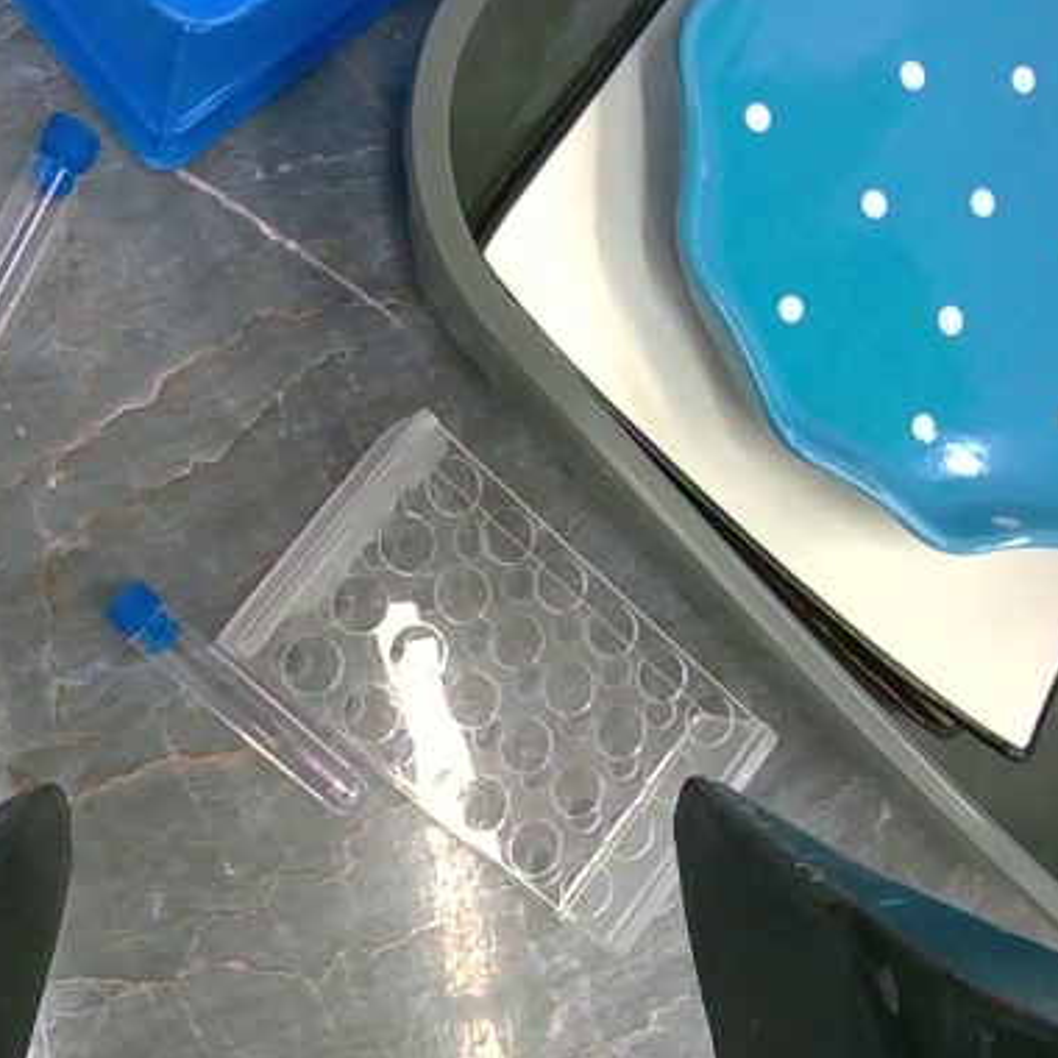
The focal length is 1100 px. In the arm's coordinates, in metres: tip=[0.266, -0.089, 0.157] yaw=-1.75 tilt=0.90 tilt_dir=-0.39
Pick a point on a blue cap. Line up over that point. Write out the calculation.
Blue cap: at (140, 619)
Going straight down, the gripper lands at: (234, 733)
Gap right in the image ≈ -0.025 m
Gap up in the image ≈ 0.029 m
Image right, in the arm's axes = (cos(yaw), sin(yaw)) = (cos(-1.75), sin(-1.75)) = (-0.178, -0.984)
Image up, in the arm's axes = (-sin(yaw), cos(yaw)) = (0.984, -0.178)
Move = gap right × image right + gap up × image up = -0.025 × (-0.178, -0.984) + 0.029 × (0.984, -0.178) = (0.033, 0.019) m
New position = tip + move = (0.266, -0.089) + (0.033, 0.019) = (0.299, -0.070) m
Length of the move = √(0.033² + 0.019²) = 0.038 m
Already lined up (within 0.02 m)? 0.038 ≥ 0.02, so no
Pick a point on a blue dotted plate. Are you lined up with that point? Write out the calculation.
Blue dotted plate: at (970, 229)
Going straight down, the gripper lands at: (234, 733)
Gap right in the image ≈ 0.188 m
Gap up in the image ≈ 0.134 m
Image right, in the arm's axes = (cos(yaw), sin(yaw)) = (cos(-1.75), sin(-1.75)) = (-0.178, -0.984)
Image up, in the arm's axes = (-sin(yaw), cos(yaw)) = (0.984, -0.178)
Move = gap right × image right + gap up × image up = 0.188 × (-0.178, -0.984) + 0.134 × (0.984, -0.178) = (0.098, -0.209) m
New position = tip + move = (0.266, -0.089) + (0.098, -0.209) = (0.364, -0.298) m
Length of the move = √(0.098² + (-0.209)²) = 0.231 m
Lined up (within 0.02 m)? 0.231 ≥ 0.02, so no
